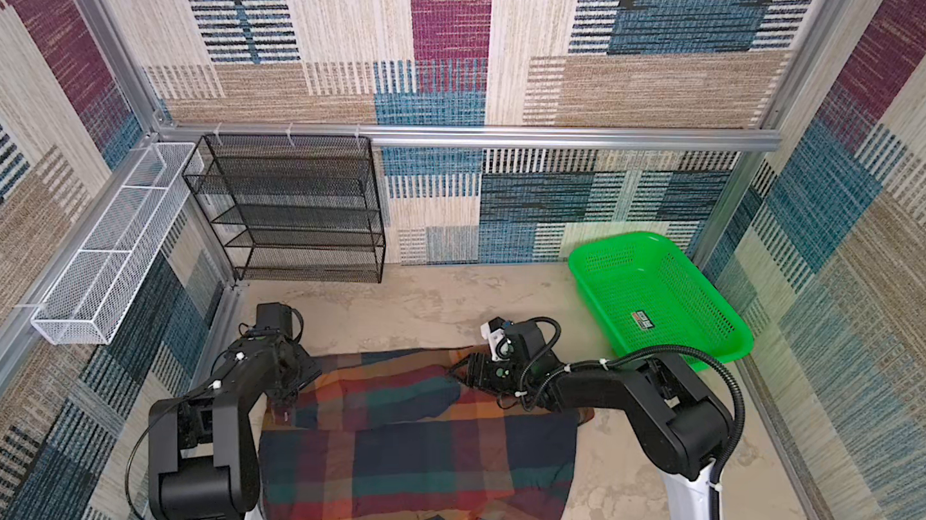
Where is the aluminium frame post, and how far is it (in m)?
(768, 130), 0.963 m
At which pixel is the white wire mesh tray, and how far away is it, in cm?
(97, 289), 73.1 cm
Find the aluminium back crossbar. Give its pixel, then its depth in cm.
(768, 137), 96.3 cm
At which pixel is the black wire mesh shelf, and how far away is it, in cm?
(280, 207), 112.8 cm
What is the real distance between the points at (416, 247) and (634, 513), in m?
0.757
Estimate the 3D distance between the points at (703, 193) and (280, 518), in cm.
112.2
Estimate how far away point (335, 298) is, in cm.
118.3
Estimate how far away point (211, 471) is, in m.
0.493
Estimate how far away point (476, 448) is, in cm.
92.2
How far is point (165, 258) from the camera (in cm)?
99.8
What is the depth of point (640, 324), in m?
1.111
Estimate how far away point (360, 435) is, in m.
0.945
